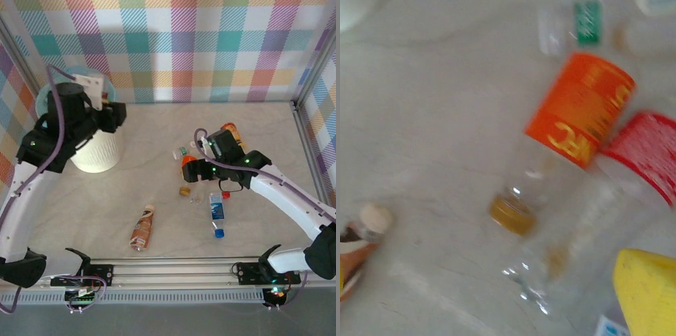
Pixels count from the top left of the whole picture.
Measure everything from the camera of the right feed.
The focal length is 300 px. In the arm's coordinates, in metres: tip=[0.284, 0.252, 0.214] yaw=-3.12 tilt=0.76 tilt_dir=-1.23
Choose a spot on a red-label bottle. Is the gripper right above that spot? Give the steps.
Red-label bottle: at (656, 155)
Spot straight below the gripper: (538, 241)
Gap right in the picture ≈ 0.088 m
Gap up in the picture ≈ 0.058 m
Picture right, in the arm's axes = (cos(yaw), sin(yaw)) = (cos(-3.12), sin(-3.12)) = (-1.000, -0.022)
Picture up, in the arm's axes = (-sin(yaw), cos(yaw)) = (0.022, -1.000)
Move = gap right × picture right + gap up × picture up = 0.088 × (-1.000, -0.022) + 0.058 × (0.022, -1.000) = (-0.087, -0.060) m
Goal = tip + move = (0.284, 0.252) + (-0.087, -0.060) = (0.197, 0.192) m
Distance to move = √((-0.087)² + (-0.060)²) = 0.106 m
Lined up (within 0.02 m)? 0.106 ≥ 0.02, so no
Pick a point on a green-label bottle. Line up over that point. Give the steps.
Green-label bottle: at (575, 24)
Spot straight below the gripper: (538, 241)
Gap right in the picture ≈ 0.048 m
Gap up in the picture ≈ 0.173 m
Picture right, in the arm's axes = (cos(yaw), sin(yaw)) = (cos(-3.12), sin(-3.12)) = (-1.000, -0.022)
Picture up, in the arm's axes = (-sin(yaw), cos(yaw)) = (0.022, -1.000)
Move = gap right × picture right + gap up × picture up = 0.048 × (-1.000, -0.022) + 0.173 × (0.022, -1.000) = (-0.044, -0.174) m
Goal = tip + move = (0.284, 0.252) + (-0.044, -0.174) = (0.240, 0.078) m
Distance to move = √((-0.044)² + (-0.174)²) = 0.179 m
Lined up before moving (within 0.02 m)? 0.179 ≥ 0.02, so no
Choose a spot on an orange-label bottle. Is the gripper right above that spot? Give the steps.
Orange-label bottle: at (579, 114)
Spot straight below the gripper: (538, 241)
Gap right in the picture ≈ 0.042 m
Gap up in the picture ≈ 0.092 m
Picture right, in the arm's axes = (cos(yaw), sin(yaw)) = (cos(-3.12), sin(-3.12)) = (-1.000, -0.022)
Picture up, in the arm's axes = (-sin(yaw), cos(yaw)) = (0.022, -1.000)
Move = gap right × picture right + gap up × picture up = 0.042 × (-1.000, -0.022) + 0.092 × (0.022, -1.000) = (-0.040, -0.093) m
Goal = tip + move = (0.284, 0.252) + (-0.040, -0.093) = (0.244, 0.159) m
Distance to move = √((-0.040)² + (-0.093)²) = 0.101 m
Lined up (within 0.02 m)? 0.101 ≥ 0.02, so no
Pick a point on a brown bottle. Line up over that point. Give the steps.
Brown bottle: at (356, 247)
Spot straight below the gripper: (538, 241)
Gap right in the picture ≈ -0.170 m
Gap up in the picture ≈ -0.004 m
Picture right, in the arm's axes = (cos(yaw), sin(yaw)) = (cos(-3.12), sin(-3.12)) = (-1.000, -0.022)
Picture up, in the arm's axes = (-sin(yaw), cos(yaw)) = (0.022, -1.000)
Move = gap right × picture right + gap up × picture up = -0.170 × (-1.000, -0.022) + (-0.004) × (0.022, -1.000) = (0.170, 0.008) m
Goal = tip + move = (0.284, 0.252) + (0.170, 0.008) = (0.454, 0.260) m
Distance to move = √(0.170² + 0.008²) = 0.170 m
Lined up before moving (within 0.02 m)? 0.170 ≥ 0.02, so no
